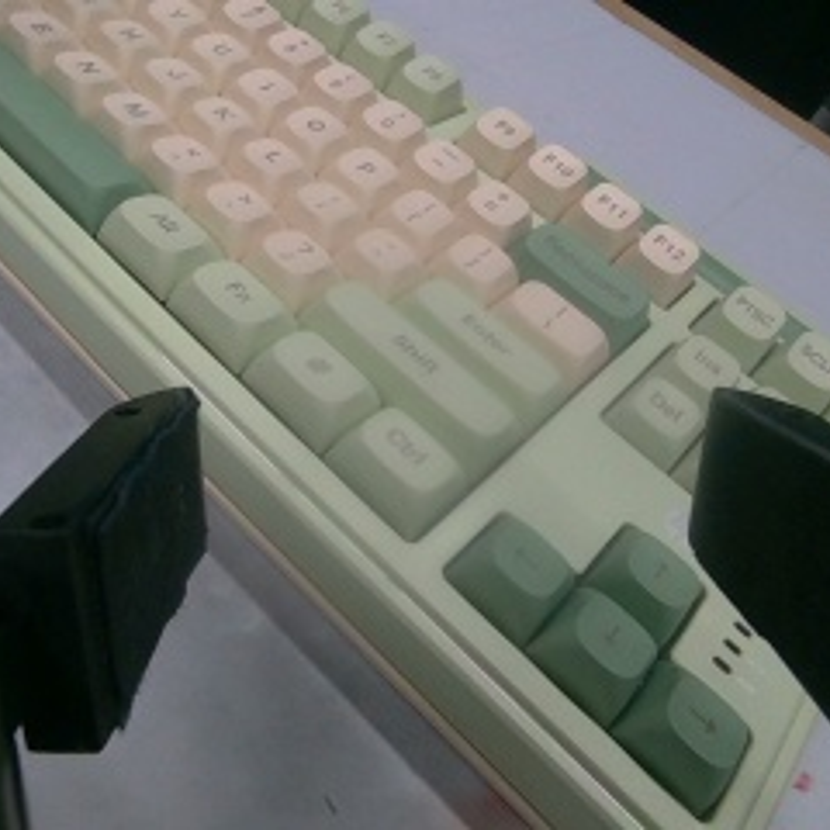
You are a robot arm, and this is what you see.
Would a person carrying the keyboard at <306, 236> over to the green space bar have to move it toward the right or the left side of the photo?

Left.

From the viewpoint of the camera, is the Ctrl key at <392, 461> to the right or left of the green space bar?

Right.

Quick one: the Ctrl key narrower than 1 cm?

No.

Is the Ctrl key down or up from the keyboard at <306, 236> as it appears in the image?

Down.

Looking at the frame, which way is the green space bar from the Ctrl key, up or down?

Up.

